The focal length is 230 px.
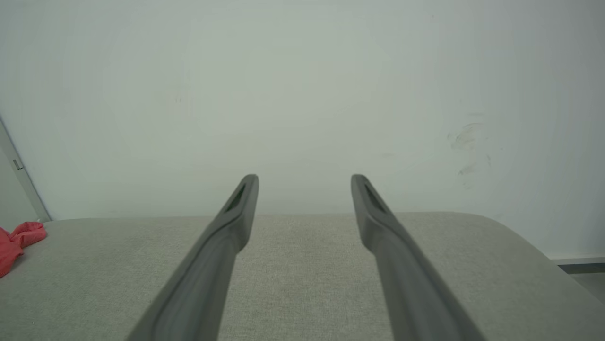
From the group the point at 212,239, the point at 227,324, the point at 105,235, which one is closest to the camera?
the point at 212,239

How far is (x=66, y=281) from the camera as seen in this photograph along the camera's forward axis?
334 millimetres

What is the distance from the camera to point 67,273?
1.151 ft

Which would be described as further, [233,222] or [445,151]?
[445,151]

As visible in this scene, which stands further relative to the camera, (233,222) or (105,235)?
(105,235)

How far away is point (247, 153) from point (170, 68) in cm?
29.2

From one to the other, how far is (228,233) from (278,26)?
0.578 meters

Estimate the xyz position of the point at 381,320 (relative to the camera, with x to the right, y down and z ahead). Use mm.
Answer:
(89, 170, 255)

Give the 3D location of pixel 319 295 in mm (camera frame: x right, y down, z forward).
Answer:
(23, 160, 290)

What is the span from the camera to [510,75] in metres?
0.524

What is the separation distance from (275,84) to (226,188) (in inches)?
13.17

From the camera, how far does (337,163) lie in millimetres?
634

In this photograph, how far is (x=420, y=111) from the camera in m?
0.571

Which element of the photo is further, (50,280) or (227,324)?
(50,280)

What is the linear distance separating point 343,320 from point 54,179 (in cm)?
101.9

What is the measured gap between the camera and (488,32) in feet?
1.642

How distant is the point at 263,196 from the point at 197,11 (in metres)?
0.499

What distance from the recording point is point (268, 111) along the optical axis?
1.978ft

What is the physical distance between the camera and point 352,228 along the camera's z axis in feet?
1.399

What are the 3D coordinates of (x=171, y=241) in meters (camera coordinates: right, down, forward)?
(-0.238, 0.134, 0.419)

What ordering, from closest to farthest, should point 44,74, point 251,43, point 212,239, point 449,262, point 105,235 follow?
point 212,239 < point 449,262 < point 105,235 < point 251,43 < point 44,74

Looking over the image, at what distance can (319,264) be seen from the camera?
33.9 centimetres

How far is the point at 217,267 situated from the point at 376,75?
0.582 metres
